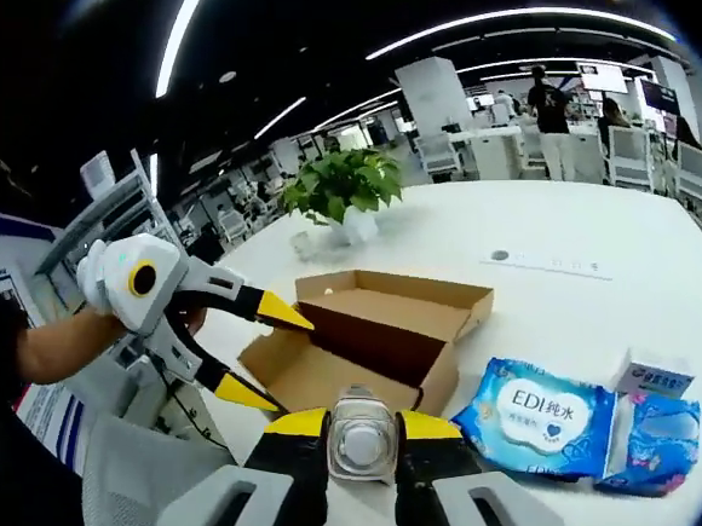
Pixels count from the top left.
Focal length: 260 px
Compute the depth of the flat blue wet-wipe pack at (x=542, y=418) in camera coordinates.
Approx. 16.2 cm
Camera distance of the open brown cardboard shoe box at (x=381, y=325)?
Approx. 30.8 cm
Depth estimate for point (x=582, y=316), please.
Approx. 26.2 cm
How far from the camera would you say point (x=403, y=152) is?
Approx. 496.3 cm
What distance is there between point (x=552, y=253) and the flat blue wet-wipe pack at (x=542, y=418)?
Approx. 37.7 cm
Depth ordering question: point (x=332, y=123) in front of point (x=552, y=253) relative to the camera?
No
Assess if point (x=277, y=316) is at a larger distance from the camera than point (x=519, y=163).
No
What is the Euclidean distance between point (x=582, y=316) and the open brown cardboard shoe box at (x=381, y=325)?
Approx. 31.4 cm
